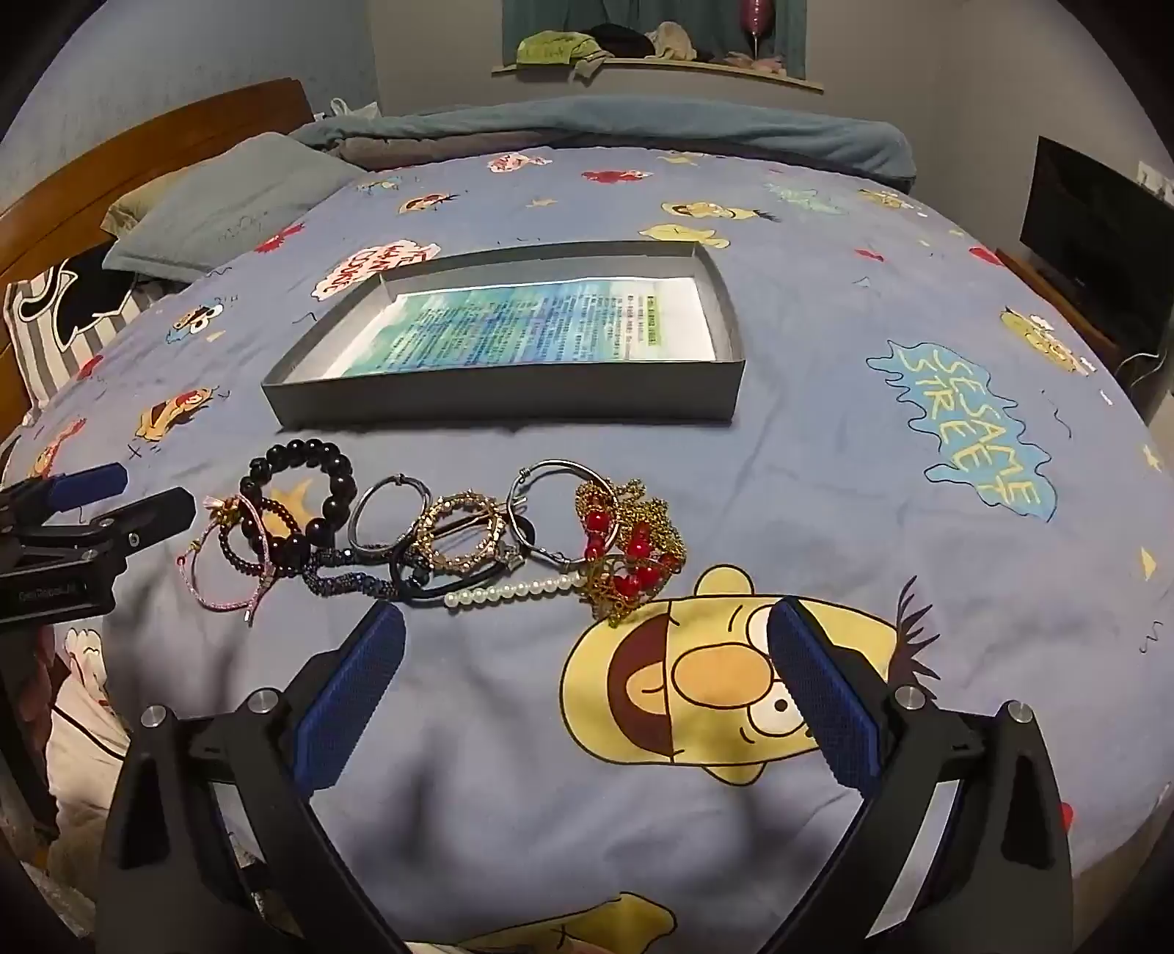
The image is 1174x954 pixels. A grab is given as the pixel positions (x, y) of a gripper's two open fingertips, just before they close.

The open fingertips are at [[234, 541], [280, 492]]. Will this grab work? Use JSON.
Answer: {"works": true}

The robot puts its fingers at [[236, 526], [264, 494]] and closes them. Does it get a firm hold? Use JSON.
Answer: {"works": true}

